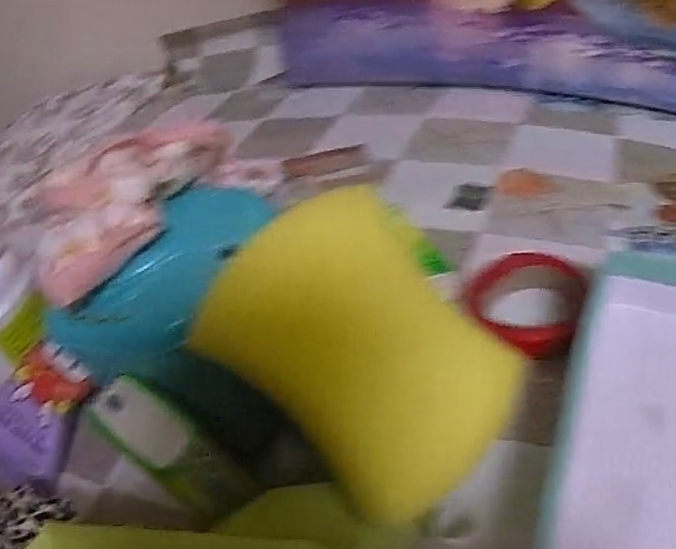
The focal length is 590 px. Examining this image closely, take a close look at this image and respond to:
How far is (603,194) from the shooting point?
31.7 cm

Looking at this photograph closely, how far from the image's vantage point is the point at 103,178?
8.04 inches

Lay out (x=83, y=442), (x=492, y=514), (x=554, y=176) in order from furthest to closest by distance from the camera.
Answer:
(x=554, y=176)
(x=83, y=442)
(x=492, y=514)

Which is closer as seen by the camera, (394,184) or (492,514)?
(492,514)

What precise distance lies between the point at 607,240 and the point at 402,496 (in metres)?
0.196

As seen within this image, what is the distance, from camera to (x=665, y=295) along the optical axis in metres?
0.236

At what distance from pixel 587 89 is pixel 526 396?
0.282 m

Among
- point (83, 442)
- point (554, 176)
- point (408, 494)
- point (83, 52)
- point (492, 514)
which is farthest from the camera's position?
point (83, 52)

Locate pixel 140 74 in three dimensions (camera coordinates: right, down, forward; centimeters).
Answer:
(-24.8, -26.1, 67.6)

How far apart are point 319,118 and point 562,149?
184mm

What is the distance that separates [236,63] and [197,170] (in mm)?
380

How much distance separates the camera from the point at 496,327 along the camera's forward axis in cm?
24.3

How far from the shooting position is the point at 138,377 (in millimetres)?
199

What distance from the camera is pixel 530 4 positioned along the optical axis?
394 millimetres

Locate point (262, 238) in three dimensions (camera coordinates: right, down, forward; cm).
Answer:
(-2.1, -1.1, 16.8)

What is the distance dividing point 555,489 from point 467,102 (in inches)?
12.94

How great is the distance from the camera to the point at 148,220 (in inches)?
7.96

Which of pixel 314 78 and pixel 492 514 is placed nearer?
pixel 492 514

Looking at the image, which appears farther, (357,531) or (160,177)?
(160,177)

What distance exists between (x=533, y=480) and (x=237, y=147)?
33.7 cm

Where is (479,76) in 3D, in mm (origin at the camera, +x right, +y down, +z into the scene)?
(100, -160, 437)

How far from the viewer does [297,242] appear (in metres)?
0.169

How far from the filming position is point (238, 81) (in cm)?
55.7
